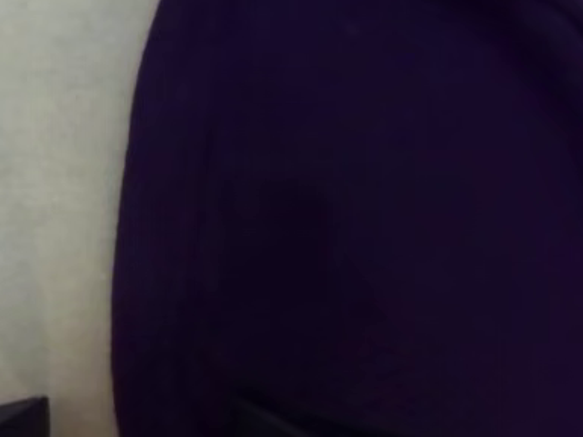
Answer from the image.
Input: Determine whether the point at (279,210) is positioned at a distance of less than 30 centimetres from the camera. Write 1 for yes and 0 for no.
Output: 1
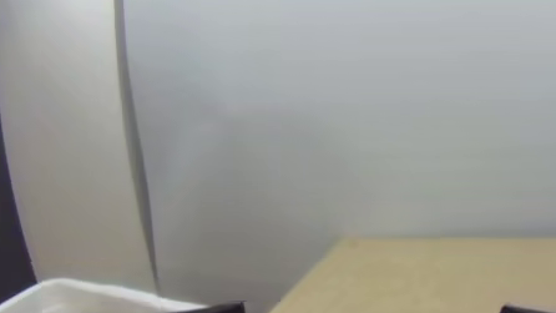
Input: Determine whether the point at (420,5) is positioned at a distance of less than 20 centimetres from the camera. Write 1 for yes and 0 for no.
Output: 0
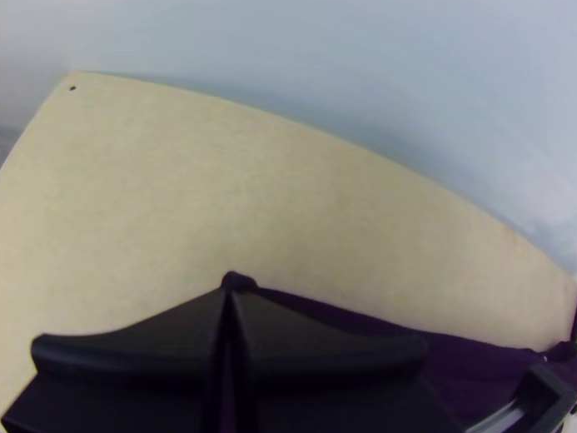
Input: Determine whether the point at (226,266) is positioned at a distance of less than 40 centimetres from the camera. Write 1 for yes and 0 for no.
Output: 1
